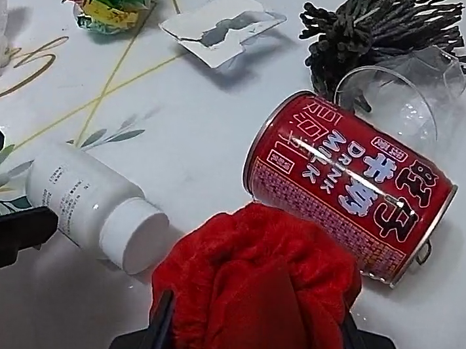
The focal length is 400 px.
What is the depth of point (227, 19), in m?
0.28
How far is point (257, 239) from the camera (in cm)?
11.0
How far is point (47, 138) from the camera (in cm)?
27.4
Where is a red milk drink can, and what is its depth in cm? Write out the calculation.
Position in the image: (316, 162)
Edge pixels: (263, 127), (429, 238)
Apparent size = √((429 - 263)² + (238 - 127)²) = 200 px
True size ≈ 8.8 cm
Distance from the camera = focal length · true size / apparent size = 400 · 8.8 / 200 = 17.6 cm
